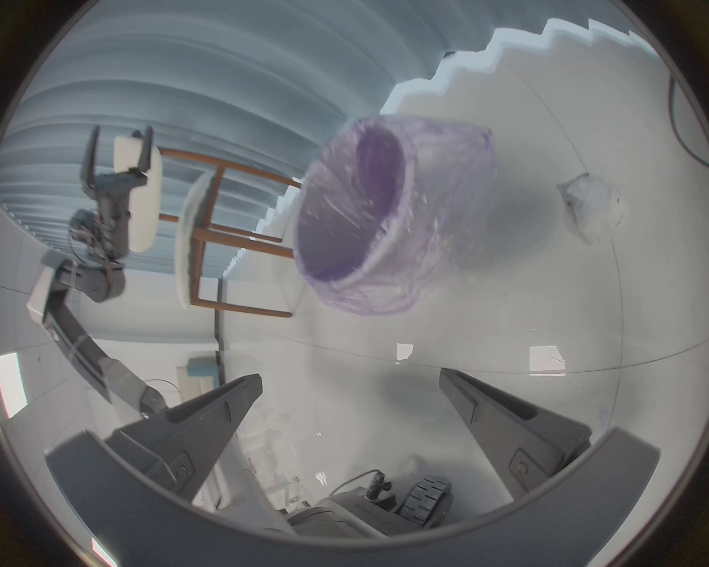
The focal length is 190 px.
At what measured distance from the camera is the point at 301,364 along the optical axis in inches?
28.27

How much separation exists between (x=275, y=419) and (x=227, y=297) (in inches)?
79.73

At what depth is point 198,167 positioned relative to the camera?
608 millimetres

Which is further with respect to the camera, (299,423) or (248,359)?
(248,359)

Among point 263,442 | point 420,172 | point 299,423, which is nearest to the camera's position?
point 420,172

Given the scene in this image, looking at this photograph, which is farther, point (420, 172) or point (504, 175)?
point (504, 175)

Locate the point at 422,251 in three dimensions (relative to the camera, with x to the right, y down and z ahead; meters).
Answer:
(0.062, -0.029, 0.164)

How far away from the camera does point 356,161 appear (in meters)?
0.240

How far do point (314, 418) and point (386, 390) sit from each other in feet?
1.308

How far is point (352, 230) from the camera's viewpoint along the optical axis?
306 millimetres

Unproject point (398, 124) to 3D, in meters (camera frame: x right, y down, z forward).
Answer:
(0.047, -0.168, 0.163)

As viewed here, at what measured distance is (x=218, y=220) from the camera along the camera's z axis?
1.088 m

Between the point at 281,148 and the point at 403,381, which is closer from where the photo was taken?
the point at 403,381

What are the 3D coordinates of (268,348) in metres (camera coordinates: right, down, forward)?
(-0.487, 0.367, 1.000)

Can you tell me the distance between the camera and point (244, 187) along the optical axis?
84.5cm

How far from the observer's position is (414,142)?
0.150 m

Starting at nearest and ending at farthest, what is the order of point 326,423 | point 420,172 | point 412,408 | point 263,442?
1. point 420,172
2. point 412,408
3. point 326,423
4. point 263,442

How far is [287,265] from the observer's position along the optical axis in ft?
2.930

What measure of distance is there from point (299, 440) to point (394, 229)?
97.0 cm

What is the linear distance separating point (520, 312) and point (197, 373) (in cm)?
354.6

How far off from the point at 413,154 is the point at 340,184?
0.492 feet

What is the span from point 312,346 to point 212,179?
653mm

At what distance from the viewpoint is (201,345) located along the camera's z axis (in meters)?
2.447
